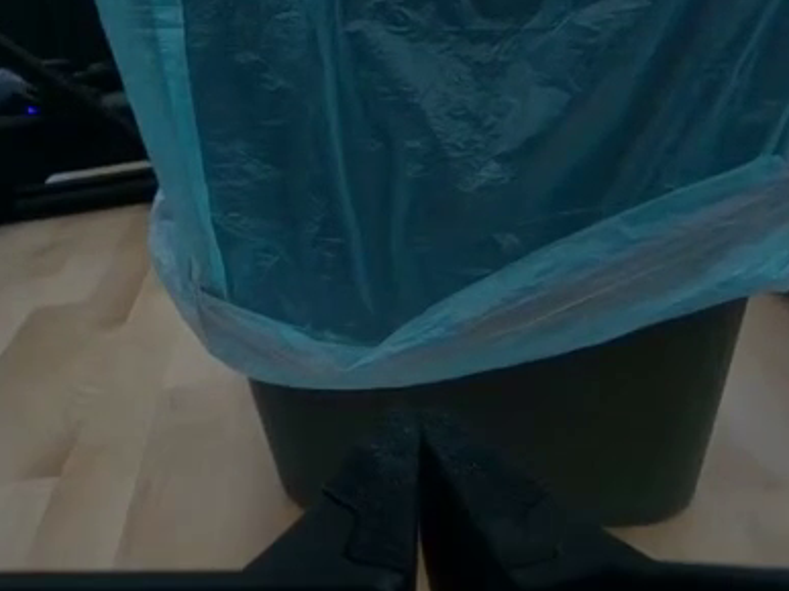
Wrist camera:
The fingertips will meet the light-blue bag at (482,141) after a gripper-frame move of 2.7 cm to the right, 3.9 cm up and 9.5 cm forward.
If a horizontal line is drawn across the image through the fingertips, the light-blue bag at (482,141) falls above it.
